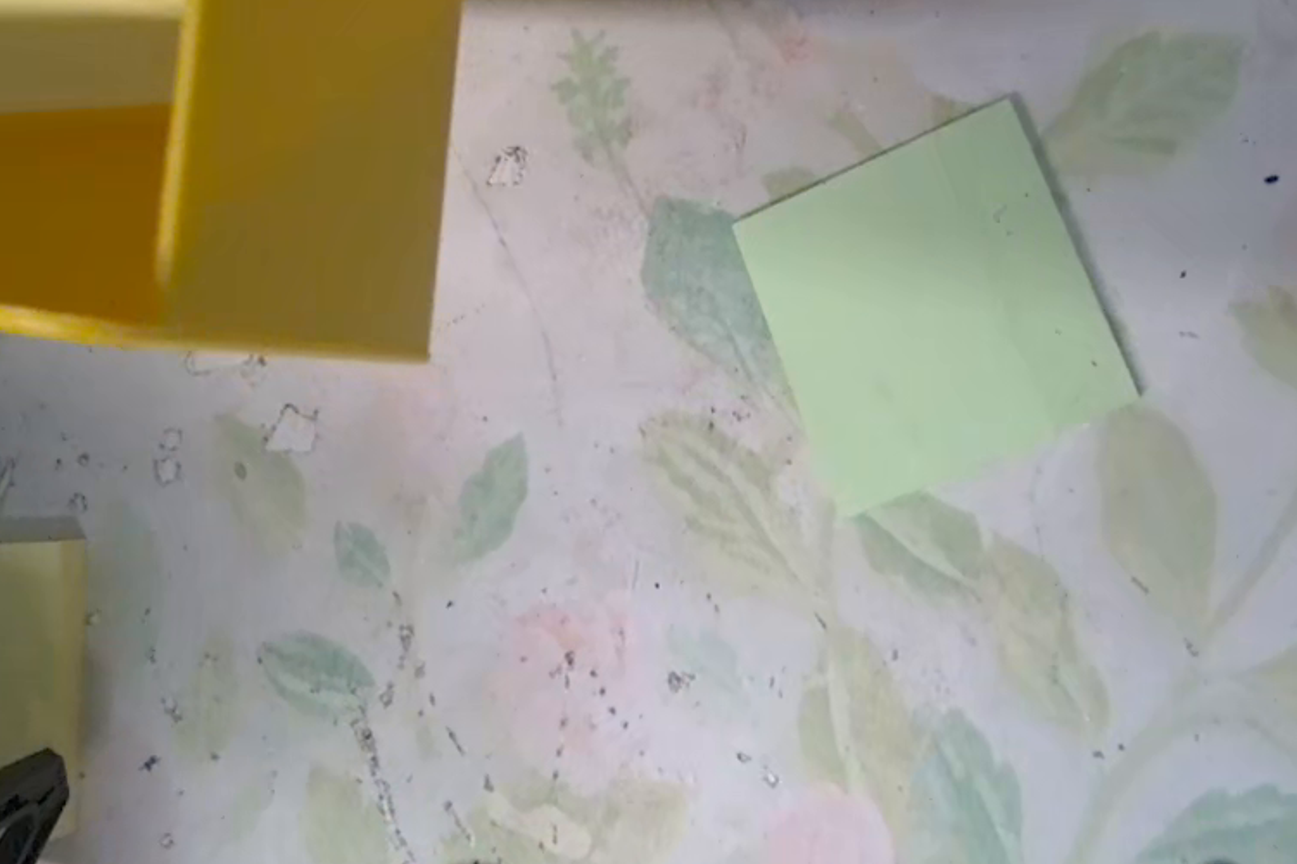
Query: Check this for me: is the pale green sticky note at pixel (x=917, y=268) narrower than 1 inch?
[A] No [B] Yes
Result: A
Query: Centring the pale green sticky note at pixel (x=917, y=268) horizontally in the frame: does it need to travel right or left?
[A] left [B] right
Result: A
